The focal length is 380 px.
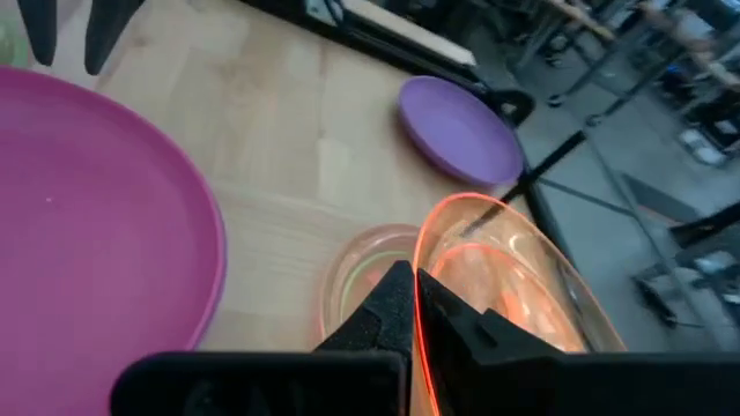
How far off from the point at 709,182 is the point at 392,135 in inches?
204.87

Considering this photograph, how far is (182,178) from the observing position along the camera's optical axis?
20.9cm

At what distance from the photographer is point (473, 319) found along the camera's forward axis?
0.229 feet

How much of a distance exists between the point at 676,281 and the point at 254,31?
2.82 metres

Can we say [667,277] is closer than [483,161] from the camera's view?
No

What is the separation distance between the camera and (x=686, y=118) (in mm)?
4779

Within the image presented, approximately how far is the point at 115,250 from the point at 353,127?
0.906 ft

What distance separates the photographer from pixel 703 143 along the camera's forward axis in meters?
4.39

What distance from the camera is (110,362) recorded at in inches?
6.17

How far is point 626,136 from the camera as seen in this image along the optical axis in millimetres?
3667

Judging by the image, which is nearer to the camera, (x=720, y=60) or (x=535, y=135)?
(x=535, y=135)

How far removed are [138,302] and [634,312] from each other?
2.39 metres

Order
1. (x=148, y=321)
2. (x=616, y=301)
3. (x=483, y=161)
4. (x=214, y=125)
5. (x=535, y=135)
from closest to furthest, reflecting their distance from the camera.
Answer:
(x=148, y=321), (x=214, y=125), (x=483, y=161), (x=616, y=301), (x=535, y=135)

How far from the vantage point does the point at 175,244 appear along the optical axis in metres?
0.20

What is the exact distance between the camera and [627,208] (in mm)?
2691

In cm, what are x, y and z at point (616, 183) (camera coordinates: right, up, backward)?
(187.7, 20.1, -287.1)

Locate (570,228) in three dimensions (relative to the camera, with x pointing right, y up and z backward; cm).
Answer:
(114.2, -11.1, -216.3)

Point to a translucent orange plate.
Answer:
(509, 277)
